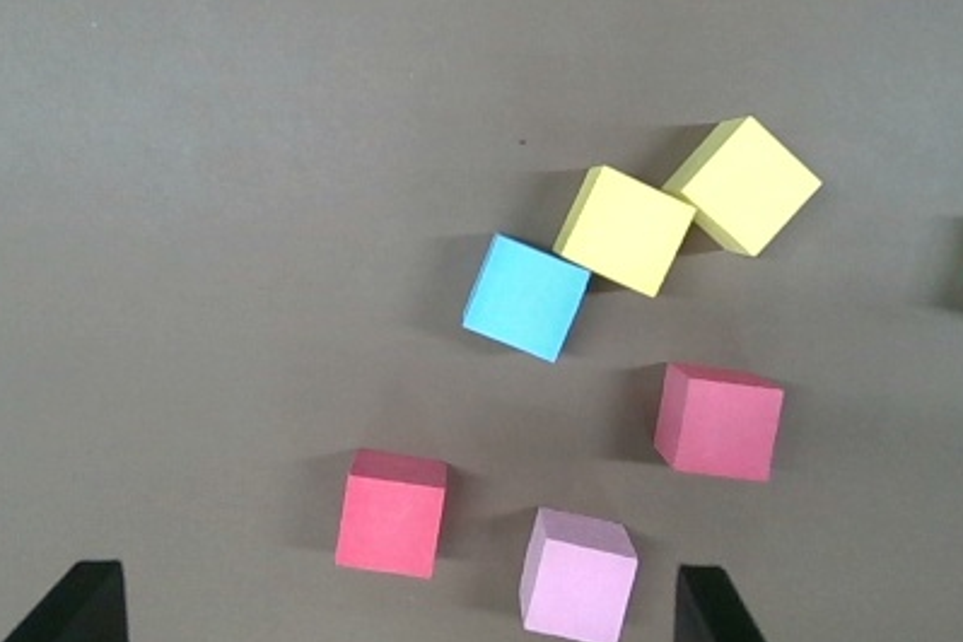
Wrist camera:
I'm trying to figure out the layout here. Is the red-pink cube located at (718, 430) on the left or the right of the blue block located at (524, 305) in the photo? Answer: right
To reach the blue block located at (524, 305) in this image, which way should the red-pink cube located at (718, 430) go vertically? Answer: up
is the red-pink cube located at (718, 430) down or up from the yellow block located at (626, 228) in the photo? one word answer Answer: down
